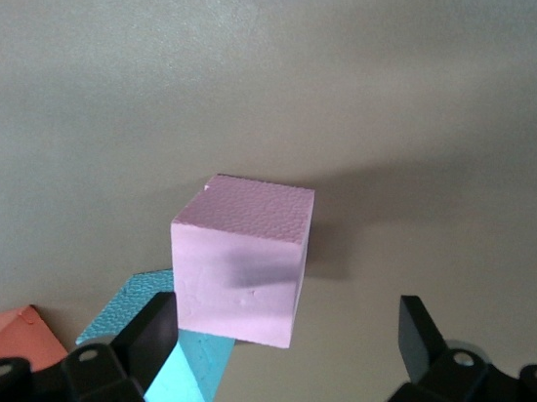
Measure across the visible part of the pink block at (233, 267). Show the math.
Actual size ≈ 8.3 cm
Edge pixels: (222, 336), (248, 180)
Size in pixels = sqrt((248 - 222)^2 + (336 - 180)^2) = 158 px
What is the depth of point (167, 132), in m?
0.216
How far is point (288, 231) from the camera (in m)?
0.175
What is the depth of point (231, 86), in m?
0.203
